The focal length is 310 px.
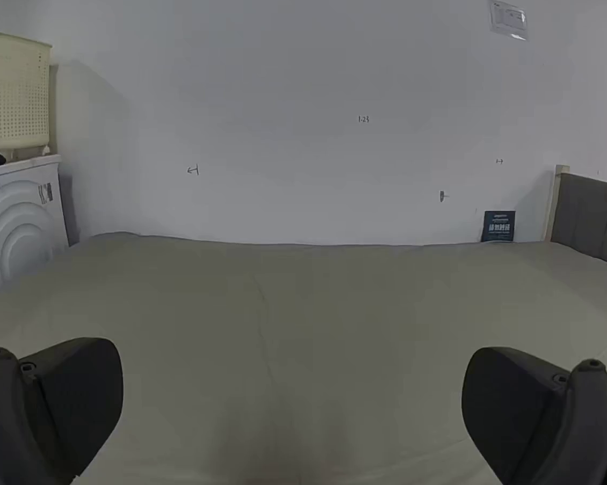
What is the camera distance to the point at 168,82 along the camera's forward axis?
3.189ft

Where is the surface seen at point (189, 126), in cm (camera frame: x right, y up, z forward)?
(-43.1, 43.0, 103.4)

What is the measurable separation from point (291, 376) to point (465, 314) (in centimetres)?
44.0

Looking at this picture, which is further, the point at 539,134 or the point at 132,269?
the point at 539,134

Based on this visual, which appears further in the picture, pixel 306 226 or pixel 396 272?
pixel 306 226

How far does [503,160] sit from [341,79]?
765 millimetres

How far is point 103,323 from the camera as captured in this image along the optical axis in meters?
0.57

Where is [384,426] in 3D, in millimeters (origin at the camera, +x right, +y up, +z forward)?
(117, -272, 390)

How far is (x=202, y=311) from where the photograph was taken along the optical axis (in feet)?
2.17

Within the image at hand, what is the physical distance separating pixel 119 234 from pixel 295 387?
1041mm

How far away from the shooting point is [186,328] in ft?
1.96

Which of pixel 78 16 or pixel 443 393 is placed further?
pixel 78 16

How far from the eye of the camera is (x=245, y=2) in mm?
869

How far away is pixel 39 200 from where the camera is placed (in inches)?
34.17

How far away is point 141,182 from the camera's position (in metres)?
1.10

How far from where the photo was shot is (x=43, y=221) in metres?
0.90

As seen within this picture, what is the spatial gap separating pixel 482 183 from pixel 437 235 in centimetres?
29.1

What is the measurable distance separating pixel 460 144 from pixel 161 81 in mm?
1202

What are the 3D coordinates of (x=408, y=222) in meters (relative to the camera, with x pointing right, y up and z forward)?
(0.418, 0.071, 1.167)

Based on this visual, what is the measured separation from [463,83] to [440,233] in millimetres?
615

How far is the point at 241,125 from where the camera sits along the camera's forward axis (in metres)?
1.04
